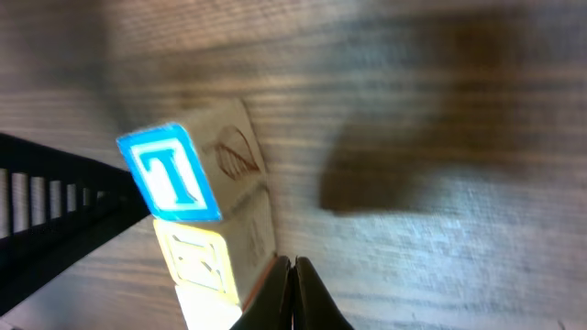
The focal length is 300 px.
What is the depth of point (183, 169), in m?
0.086
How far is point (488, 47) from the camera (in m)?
0.071
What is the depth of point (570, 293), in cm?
8.7
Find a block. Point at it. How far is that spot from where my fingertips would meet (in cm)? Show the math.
Where the fingertips would meet: at (290, 273), depth ≈ 9.5 cm
Block: at (193, 156), depth ≈ 8.3 cm
Ahead = object depth − fingertip depth = 8.3 − 9.5 = -1.2 cm
Right of the fingertips ≈ -2.7 cm
Down from the fingertips ≈ -3.7 cm
Distance = √(ahead² + right² + down²) = √((-1.2)² + (-2.7)² + (-3.7)²) = 4.7 cm
